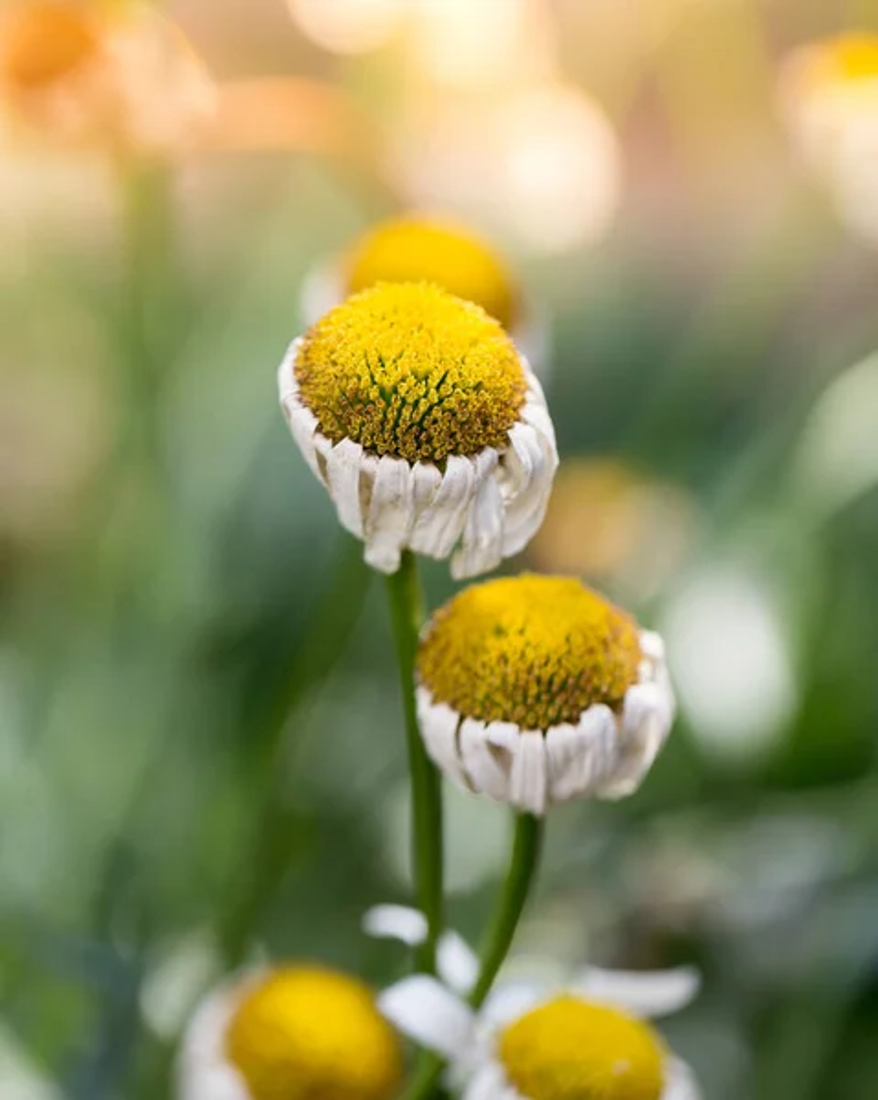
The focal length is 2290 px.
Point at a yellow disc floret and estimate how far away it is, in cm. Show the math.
Pixel: (411, 374)
Opposite edges: (297, 356), (525, 393)
Apparent span = sqrt((525 - 297)^2 + (393 - 356)^2) = 231 px
Physical span ≈ 1.4 cm
Distance from the camera = focal length * physical span / apparent span = 2290 * 1.4 / 231 = 13.9 cm
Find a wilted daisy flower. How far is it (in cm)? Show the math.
Pixel: (422, 426)
Opposite edges: (338, 308), (514, 550)
Apparent span = sqrt((514 - 338)^2 + (550 - 308)^2) = 299 px
Physical span ≈ 1.8 cm
Distance from the camera = focal length * physical span / apparent span = 2290 * 1.8 / 299 = 13.8 cm
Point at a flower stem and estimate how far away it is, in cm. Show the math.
Pixel: (417, 763)
Opposite edges: (402, 558), (435, 968)
Apparent span = sqrt((435 - 402)^2 + (968 - 558)^2) = 411 px
Physical span ≈ 2.8 cm
Distance from the camera = focal length * physical span / apparent span = 2290 * 2.8 / 411 = 15.6 cm
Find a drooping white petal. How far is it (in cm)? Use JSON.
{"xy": [482, 523], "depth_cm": 14.3}
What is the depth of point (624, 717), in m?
0.15
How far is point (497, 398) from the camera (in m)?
0.14
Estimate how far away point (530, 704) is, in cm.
14.8
